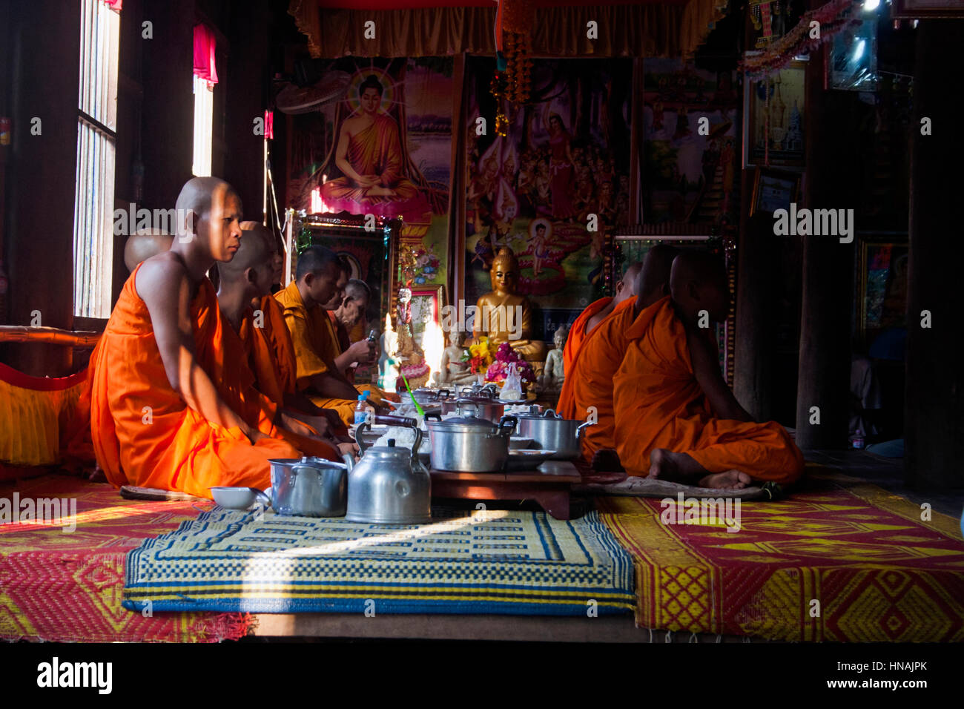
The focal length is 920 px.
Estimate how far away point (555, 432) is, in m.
3.766
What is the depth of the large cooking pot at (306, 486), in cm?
288.3
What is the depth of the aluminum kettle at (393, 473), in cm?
280.7
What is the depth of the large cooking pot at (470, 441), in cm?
303.5
